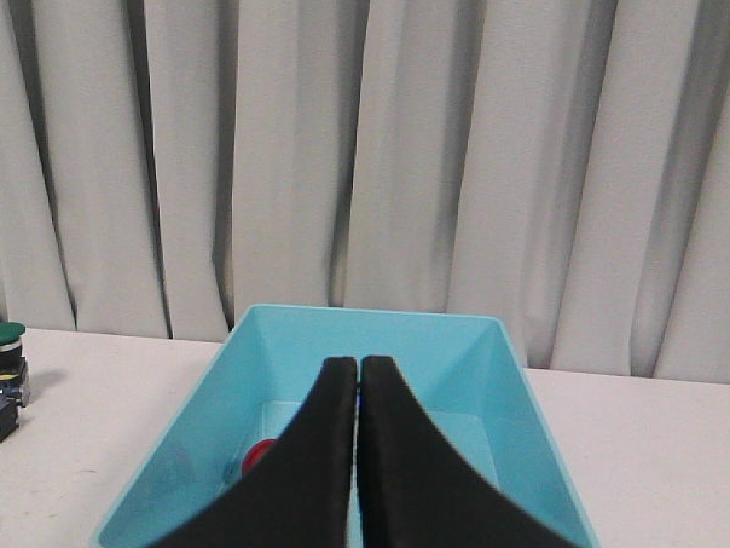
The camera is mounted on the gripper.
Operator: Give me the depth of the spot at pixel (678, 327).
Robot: 66.2 cm
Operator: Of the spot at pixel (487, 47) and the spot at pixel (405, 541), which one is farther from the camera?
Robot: The spot at pixel (487, 47)
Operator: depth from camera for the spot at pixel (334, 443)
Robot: 8.2 cm
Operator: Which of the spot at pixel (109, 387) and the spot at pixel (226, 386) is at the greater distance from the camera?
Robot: The spot at pixel (109, 387)
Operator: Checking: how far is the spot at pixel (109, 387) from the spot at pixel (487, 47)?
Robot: 50.6 cm
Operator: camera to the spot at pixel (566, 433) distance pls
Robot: 58.1 cm
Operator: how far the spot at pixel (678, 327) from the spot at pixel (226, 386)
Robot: 48.9 cm
